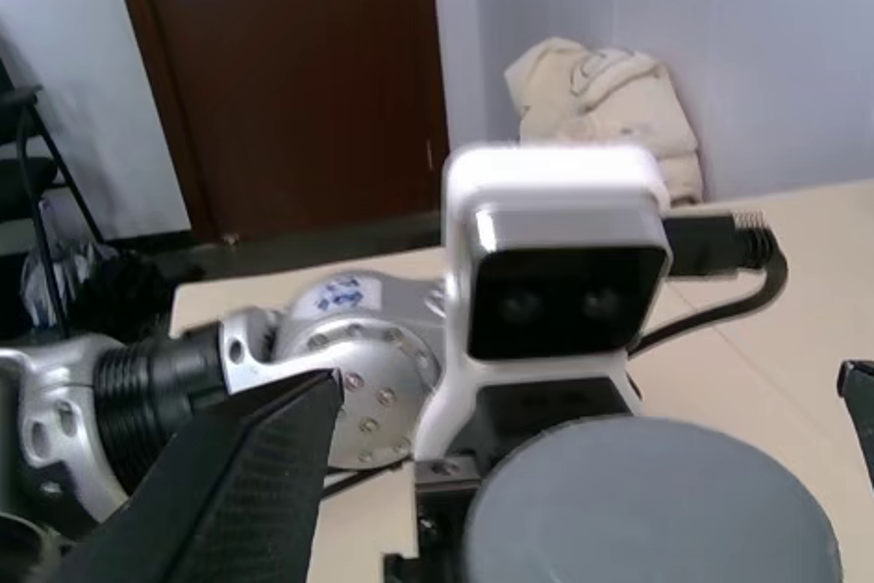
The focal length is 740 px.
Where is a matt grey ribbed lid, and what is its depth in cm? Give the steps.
Position in the image: (621, 520)
Edge pixels: (469, 580), (841, 580)
Size in pixels = 841 - 469 = 372 px
Actual size ≈ 4.0 cm
Distance = focal length · actual size / size in pixels = 740 · 4.0 / 372 = 8.0 cm
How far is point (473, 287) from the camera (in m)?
0.143
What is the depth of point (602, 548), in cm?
8.0
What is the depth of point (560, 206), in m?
0.141
